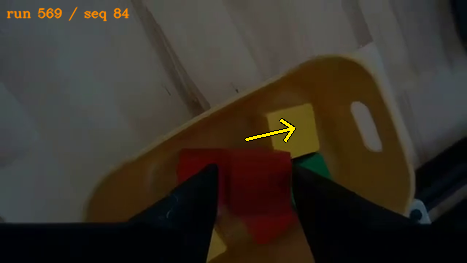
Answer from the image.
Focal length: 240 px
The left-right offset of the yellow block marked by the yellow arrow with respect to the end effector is 23 millimeters to the right.
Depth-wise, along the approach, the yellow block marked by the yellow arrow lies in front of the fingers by 36 millimeters.
